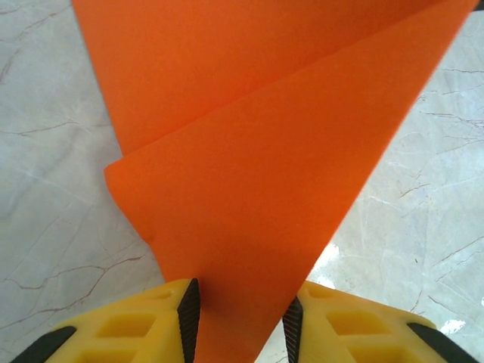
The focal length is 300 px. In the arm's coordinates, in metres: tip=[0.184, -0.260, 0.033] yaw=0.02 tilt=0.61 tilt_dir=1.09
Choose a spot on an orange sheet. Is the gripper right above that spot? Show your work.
Orange sheet: at (237, 211)
Where the gripper would land: (240, 294)
Error right in the image ≈ -0.004 m
Error up in the image ≈ 0.026 m
Image right, in the arm's axes = (cos(yaw), sin(yaw)) = (cos(0.02), sin(0.02)) = (1.000, 0.020)
Image up, in the arm's axes = (-sin(yaw), cos(yaw)) = (-0.020, 1.000)
Move = error right · image right + error up · image up = -0.004 · (1.000, 0.020) + 0.026 · (-0.020, 1.000) = (-0.005, 0.026) m
Target = tip + move = (0.184, -0.260) + (-0.005, 0.026) = (0.179, -0.234) m
Length of the move = √((-0.005)² + 0.026²) = 0.026 m
Lined up (within 0.02 m)? 0.026 ≥ 0.02, so no
